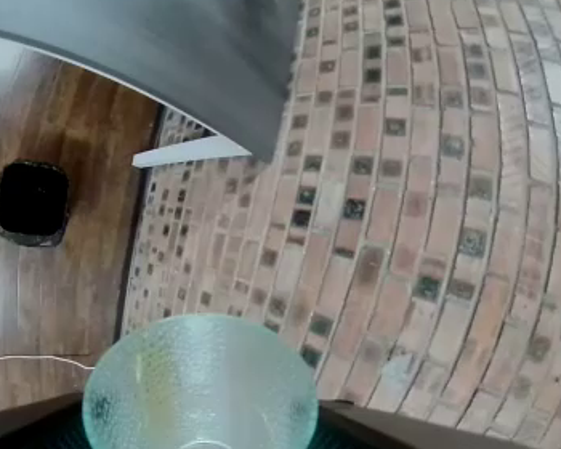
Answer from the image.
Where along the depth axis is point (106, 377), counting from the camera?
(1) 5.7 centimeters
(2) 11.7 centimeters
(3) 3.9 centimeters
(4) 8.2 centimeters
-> (1)
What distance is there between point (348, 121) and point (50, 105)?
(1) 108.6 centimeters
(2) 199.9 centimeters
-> (1)
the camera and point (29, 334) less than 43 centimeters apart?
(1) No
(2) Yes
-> (1)
